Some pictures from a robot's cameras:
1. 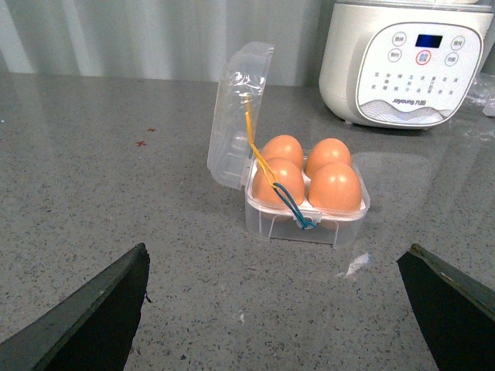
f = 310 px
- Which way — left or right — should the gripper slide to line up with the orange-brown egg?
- Right.
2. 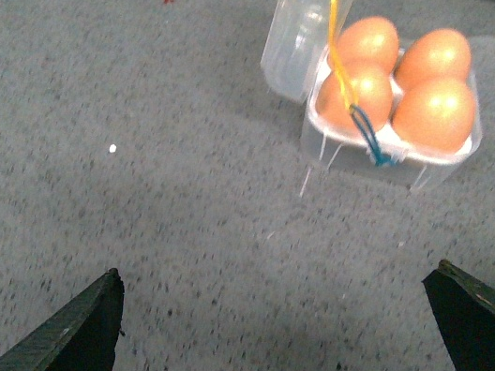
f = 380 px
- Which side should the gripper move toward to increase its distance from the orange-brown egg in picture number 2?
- Left.
